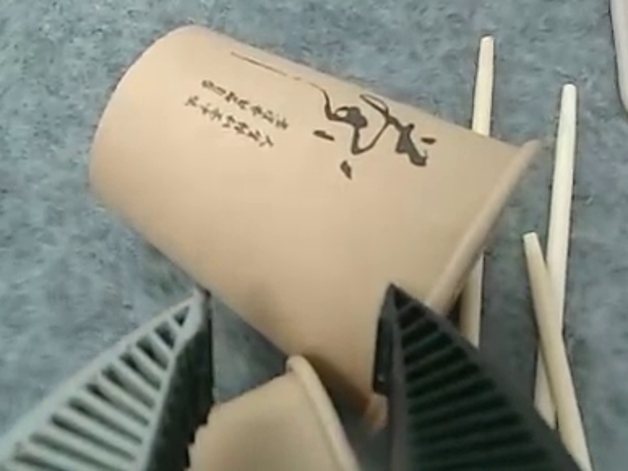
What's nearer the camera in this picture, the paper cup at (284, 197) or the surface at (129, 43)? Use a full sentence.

Of the paper cup at (284, 197) and the surface at (129, 43), the one in front from the camera's view is the paper cup at (284, 197).

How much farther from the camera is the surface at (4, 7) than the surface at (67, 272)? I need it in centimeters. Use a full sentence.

Taking the surface at (67, 272) as the reference, the surface at (4, 7) is farther away by 3.0 centimetres.

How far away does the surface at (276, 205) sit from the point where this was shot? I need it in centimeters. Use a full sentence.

The range from the camera to the surface at (276, 205) is 14.8 centimetres.

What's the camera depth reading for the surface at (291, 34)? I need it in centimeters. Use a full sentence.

From the lens, the surface at (291, 34) is about 23.9 centimetres away.

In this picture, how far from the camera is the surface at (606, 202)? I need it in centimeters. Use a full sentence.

The distance between the lens and the surface at (606, 202) is 22.4 centimetres.

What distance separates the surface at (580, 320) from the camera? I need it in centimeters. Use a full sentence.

The range from the camera to the surface at (580, 320) is 20.9 centimetres.

